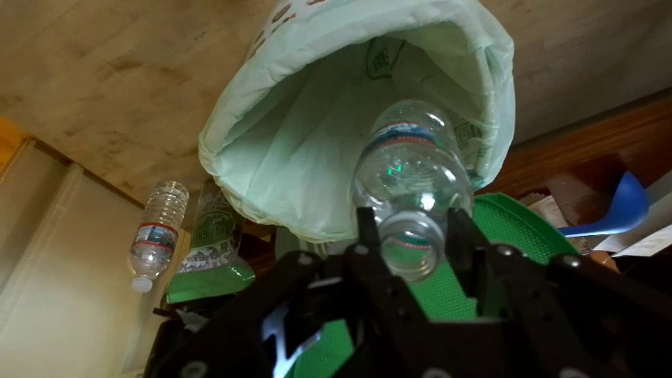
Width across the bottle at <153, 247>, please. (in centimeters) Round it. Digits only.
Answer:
6
